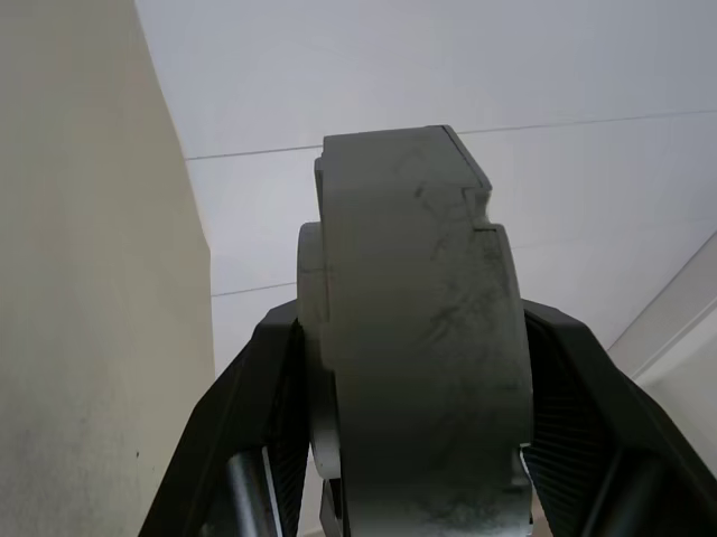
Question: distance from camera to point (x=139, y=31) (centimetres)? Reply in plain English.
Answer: Close to 61.4cm.

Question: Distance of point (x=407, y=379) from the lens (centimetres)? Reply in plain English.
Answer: 6.8cm or so.

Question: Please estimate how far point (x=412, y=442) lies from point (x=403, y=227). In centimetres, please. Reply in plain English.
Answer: I'd say 3.6cm.

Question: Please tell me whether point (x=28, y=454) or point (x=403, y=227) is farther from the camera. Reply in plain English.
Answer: It would be point (x=28, y=454).

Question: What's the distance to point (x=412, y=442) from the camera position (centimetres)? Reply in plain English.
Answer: It's about 6.7cm away.

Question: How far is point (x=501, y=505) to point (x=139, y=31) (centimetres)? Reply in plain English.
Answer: The distance is about 75.1cm.

